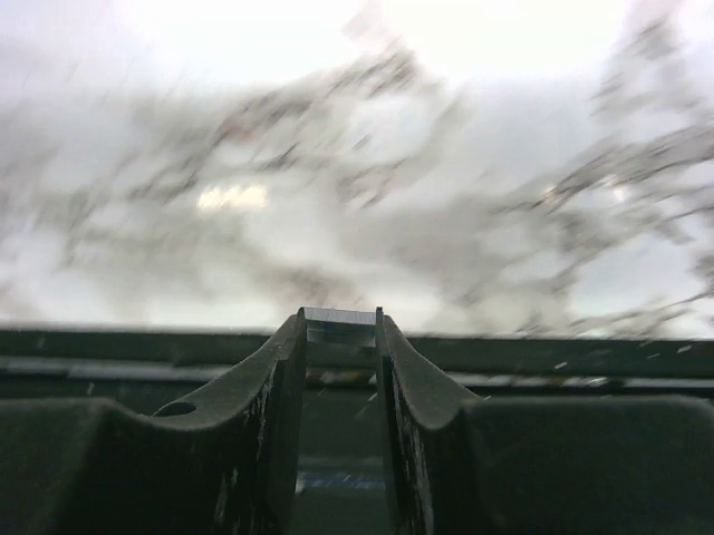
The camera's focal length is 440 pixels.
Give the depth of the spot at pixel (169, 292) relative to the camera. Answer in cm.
20.2 centimeters

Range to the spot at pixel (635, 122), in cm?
16.3 centimeters

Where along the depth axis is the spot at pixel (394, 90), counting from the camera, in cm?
16.2 centimeters

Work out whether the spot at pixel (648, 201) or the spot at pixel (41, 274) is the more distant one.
The spot at pixel (41, 274)

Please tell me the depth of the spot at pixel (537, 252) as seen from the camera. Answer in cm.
18.6 centimeters

